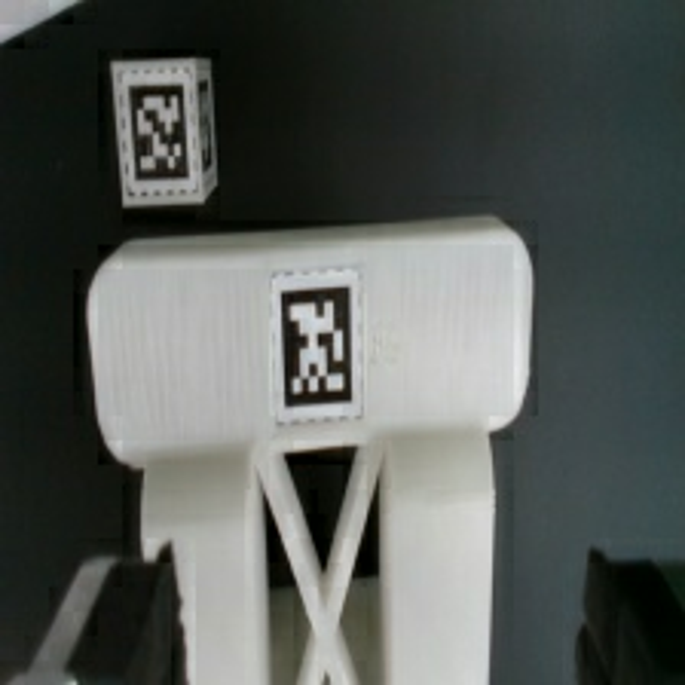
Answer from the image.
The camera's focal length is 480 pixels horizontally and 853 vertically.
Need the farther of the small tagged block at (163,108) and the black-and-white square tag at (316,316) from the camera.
Between the small tagged block at (163,108) and the black-and-white square tag at (316,316), the more distant from the lens is the small tagged block.

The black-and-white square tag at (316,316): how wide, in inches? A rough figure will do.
The width of the black-and-white square tag at (316,316) is 1 in.

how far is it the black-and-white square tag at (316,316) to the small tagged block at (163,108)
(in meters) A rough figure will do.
As the crow flies, the black-and-white square tag at (316,316) to the small tagged block at (163,108) is 0.09 m.

